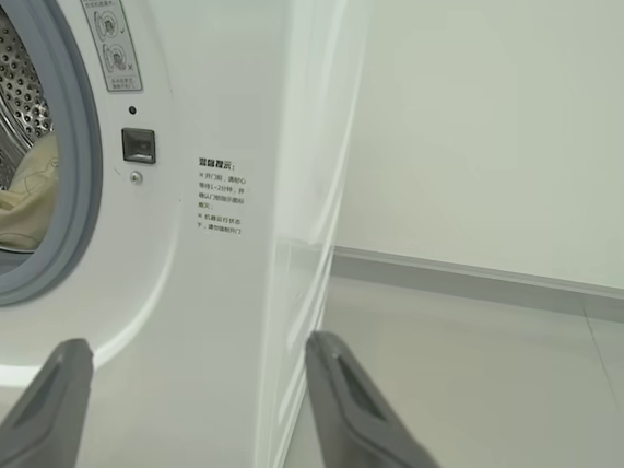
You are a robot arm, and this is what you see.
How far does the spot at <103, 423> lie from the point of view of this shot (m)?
0.439 metres.

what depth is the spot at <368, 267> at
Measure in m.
1.141 metres.

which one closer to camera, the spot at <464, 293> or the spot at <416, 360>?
The spot at <416, 360>.

